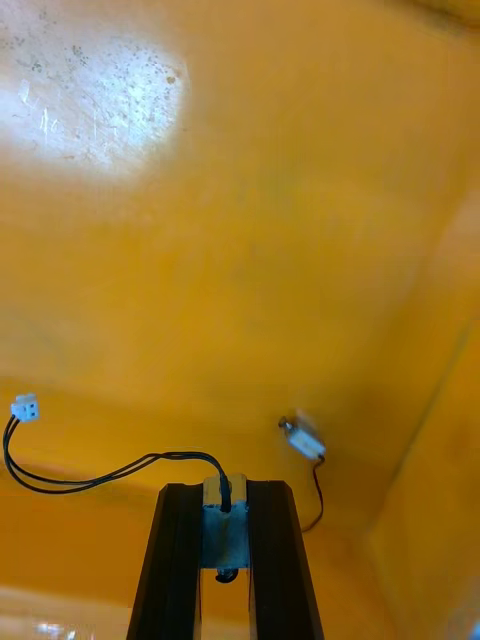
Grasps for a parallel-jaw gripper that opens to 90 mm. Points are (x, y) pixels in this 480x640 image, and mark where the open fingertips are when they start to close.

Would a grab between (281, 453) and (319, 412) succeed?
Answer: Yes

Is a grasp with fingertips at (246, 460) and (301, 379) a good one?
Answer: No

